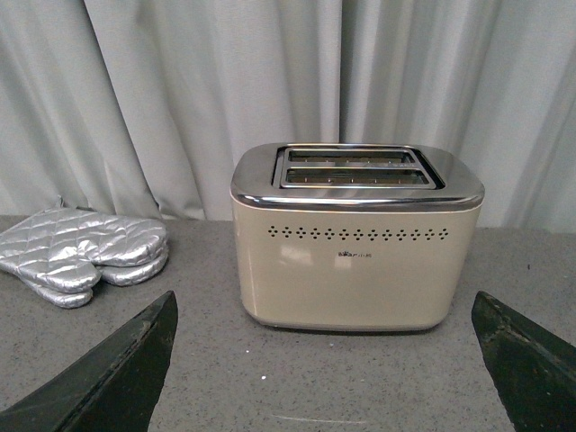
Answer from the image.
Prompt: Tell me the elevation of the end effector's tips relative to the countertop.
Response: 26.0 centimeters

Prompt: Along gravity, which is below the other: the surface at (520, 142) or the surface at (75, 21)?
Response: the surface at (520, 142)

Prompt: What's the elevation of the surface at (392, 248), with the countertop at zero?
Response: 12.6 centimeters

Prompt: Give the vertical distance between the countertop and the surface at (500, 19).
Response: 31.1 centimeters

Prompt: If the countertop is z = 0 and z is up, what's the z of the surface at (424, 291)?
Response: 7.0 centimeters

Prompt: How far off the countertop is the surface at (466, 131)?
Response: 14.6 centimeters

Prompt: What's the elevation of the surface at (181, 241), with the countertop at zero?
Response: 0.0 centimeters

